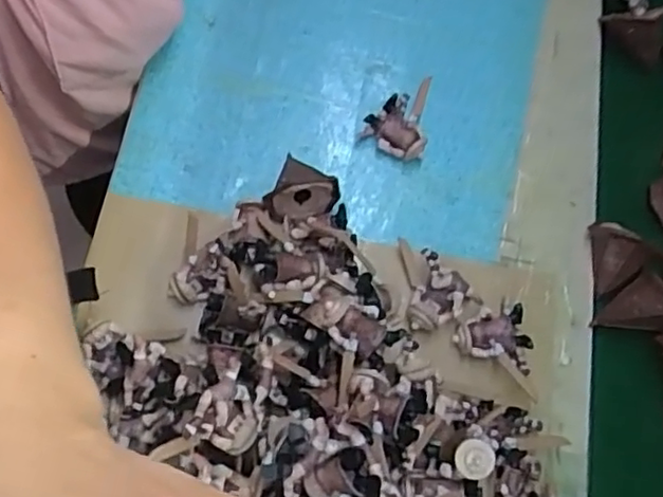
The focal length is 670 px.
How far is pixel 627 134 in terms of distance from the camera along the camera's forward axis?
69.6 centimetres

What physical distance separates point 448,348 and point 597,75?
13.60 inches

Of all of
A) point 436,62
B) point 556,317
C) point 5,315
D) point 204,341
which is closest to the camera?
point 5,315

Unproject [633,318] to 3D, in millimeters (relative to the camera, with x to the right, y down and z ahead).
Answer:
(252, 59, 579)

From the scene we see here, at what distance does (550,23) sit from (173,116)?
40.2cm

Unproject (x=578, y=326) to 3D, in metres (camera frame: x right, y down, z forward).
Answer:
(0.217, 0.068, 0.606)

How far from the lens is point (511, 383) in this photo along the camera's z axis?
1.825 feet

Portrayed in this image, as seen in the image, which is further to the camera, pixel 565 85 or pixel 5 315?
pixel 565 85

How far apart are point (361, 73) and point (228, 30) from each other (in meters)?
0.148

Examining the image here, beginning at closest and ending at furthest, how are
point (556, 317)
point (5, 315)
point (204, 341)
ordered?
point (5, 315)
point (204, 341)
point (556, 317)

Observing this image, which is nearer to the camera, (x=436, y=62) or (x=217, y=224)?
(x=217, y=224)

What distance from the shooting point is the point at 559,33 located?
715 millimetres

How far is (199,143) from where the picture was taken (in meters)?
0.629

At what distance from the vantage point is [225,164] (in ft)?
2.041

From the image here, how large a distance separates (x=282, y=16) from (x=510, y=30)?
24.0 centimetres

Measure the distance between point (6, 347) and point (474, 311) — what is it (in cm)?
43.6

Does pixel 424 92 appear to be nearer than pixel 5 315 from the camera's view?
No

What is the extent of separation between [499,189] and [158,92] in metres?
0.339

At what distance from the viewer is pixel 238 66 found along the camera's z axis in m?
0.671

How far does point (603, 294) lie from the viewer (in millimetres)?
613

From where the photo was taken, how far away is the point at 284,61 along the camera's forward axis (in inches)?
26.72

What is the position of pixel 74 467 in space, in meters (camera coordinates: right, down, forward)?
(-0.068, 0.058, 0.173)

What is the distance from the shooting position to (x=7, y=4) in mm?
479
